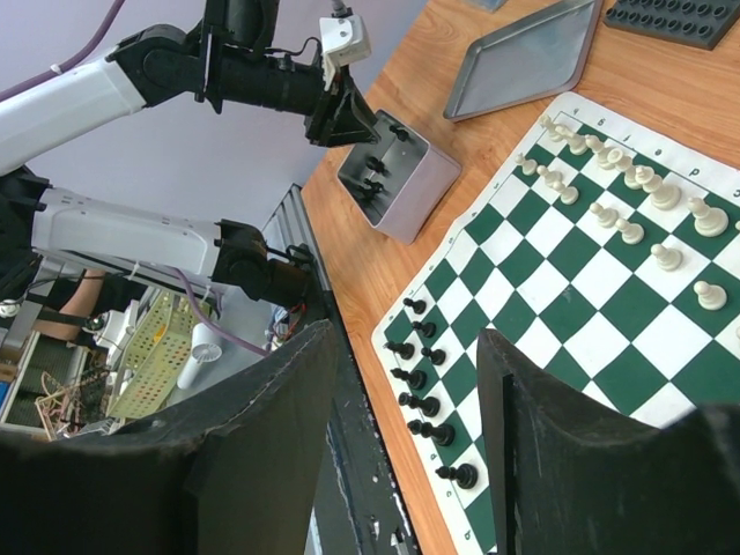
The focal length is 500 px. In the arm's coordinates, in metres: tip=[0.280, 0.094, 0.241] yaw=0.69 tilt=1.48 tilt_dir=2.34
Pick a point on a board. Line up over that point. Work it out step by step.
Board: pixel (532, 274)
Spot straight below the gripper: (687, 457)
Error right in the image: about -0.086 m
Error up in the image: about 0.167 m
Image right, in the arm's axes = (cos(yaw), sin(yaw)) = (cos(0.69), sin(0.69)) = (0.771, 0.637)
Image up, in the arm's axes = (-sin(yaw), cos(yaw)) = (-0.637, 0.771)
Move = error right * image right + error up * image up = -0.086 * (0.771, 0.637) + 0.167 * (-0.637, 0.771) = (-0.173, 0.074) m
New position = tip + move = (0.280, 0.094) + (-0.173, 0.074) = (0.107, 0.168) m
Distance to move = sqrt((-0.173)^2 + 0.074^2) = 0.188 m
Already lined up (within 0.02 m)? 0.188 >= 0.02, so no
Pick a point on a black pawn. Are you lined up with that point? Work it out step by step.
Black pawn: pixel (427, 405)
Spot straight below the gripper: (687, 457)
Error right in the image: about -0.207 m
Error up in the image: about 0.079 m
Image right, in the arm's axes = (cos(yaw), sin(yaw)) = (cos(0.69), sin(0.69)) = (0.771, 0.637)
Image up, in the arm's axes = (-sin(yaw), cos(yaw)) = (-0.637, 0.771)
Move = error right * image right + error up * image up = -0.207 * (0.771, 0.637) + 0.079 * (-0.637, 0.771) = (-0.210, -0.071) m
New position = tip + move = (0.280, 0.094) + (-0.210, -0.071) = (0.070, 0.023) m
Distance to move = sqrt((-0.210)^2 + (-0.071)^2) = 0.222 m
Lined up (within 0.02 m)? 0.222 >= 0.02, so no
